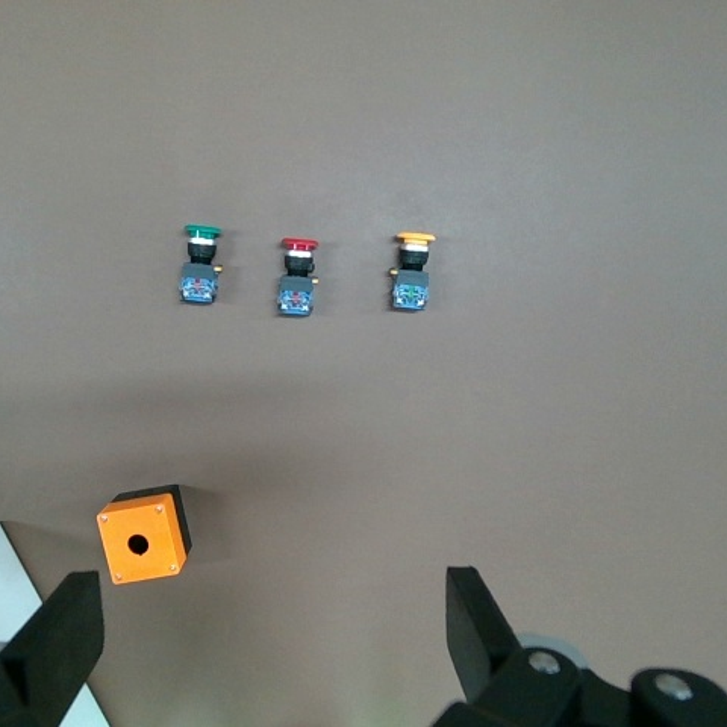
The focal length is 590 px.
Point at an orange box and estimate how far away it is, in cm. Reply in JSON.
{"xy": [146, 538], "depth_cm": 59.8}
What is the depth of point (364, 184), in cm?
60.7
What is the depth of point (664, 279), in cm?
61.6
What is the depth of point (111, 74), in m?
0.60
